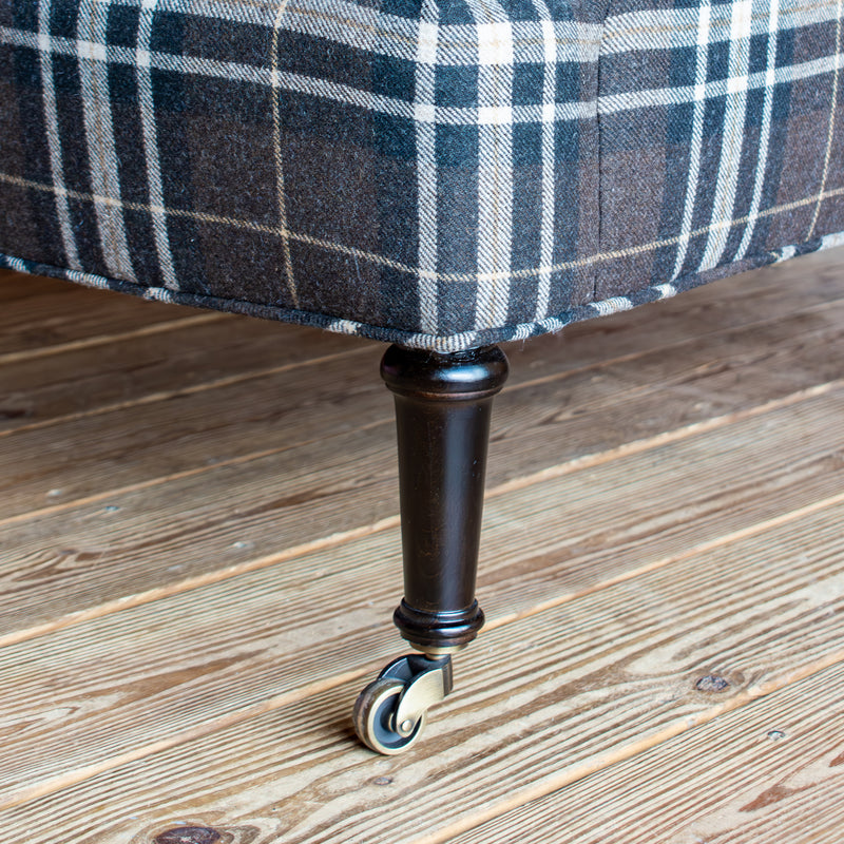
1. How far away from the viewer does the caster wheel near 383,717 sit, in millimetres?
693 mm
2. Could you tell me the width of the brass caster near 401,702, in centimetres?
2.8 cm
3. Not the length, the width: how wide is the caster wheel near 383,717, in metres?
0.032 m
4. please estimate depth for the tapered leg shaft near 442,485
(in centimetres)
66.7 cm
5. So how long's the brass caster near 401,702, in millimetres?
49 mm
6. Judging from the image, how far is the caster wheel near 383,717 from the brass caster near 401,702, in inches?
0.6 in
